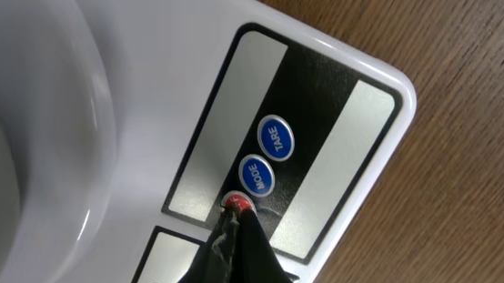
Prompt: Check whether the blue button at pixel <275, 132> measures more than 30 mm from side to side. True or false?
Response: false

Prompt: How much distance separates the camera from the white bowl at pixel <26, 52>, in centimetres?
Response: Looks like 7.6 cm.

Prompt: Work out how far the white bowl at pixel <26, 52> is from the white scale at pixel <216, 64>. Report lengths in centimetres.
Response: Roughly 5.0 cm in a straight line.

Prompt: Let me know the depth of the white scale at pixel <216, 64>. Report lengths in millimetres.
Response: I'd say 87 mm.

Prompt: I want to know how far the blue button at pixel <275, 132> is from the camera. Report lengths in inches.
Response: Roughly 3.6 in.

